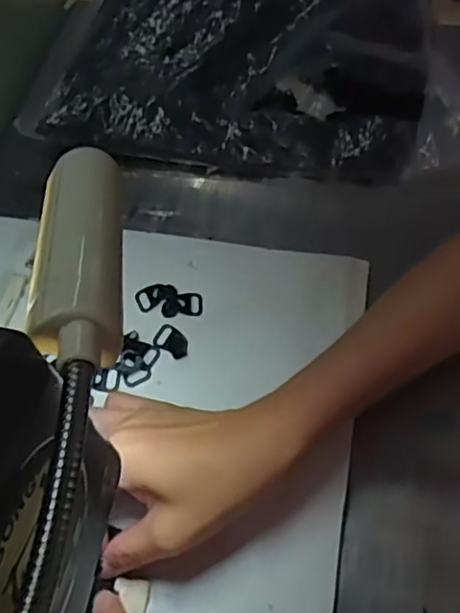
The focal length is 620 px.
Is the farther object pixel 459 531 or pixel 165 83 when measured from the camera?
pixel 165 83

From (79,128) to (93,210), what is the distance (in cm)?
28.5

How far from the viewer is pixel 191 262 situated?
0.41 m

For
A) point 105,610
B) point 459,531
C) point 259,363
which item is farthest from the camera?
point 259,363

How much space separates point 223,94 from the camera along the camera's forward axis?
0.45 m

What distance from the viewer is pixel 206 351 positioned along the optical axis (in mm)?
385

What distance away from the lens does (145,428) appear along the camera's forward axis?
0.30m

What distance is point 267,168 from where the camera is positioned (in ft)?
1.44

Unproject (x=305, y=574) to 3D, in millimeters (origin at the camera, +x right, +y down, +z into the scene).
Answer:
(37, 130, 313)

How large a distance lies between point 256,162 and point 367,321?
16.5 centimetres

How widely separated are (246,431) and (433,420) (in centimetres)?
12.8

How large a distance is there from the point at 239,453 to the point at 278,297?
127 millimetres

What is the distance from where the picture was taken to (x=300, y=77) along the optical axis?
1.531ft

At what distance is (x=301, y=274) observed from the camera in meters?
0.40

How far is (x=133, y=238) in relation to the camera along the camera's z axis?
42.3 cm

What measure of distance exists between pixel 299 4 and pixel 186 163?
0.17 m

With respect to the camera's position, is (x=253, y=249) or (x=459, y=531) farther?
(x=253, y=249)

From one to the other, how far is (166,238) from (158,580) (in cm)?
20.7

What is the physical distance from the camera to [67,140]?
17.62 inches

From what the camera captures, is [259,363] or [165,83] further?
[165,83]

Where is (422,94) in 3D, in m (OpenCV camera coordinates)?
(0.140, -0.155, 0.433)

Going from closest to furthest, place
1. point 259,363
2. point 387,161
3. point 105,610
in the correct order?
point 105,610
point 259,363
point 387,161

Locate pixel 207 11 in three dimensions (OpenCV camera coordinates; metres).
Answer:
(-0.018, -0.234, 0.474)
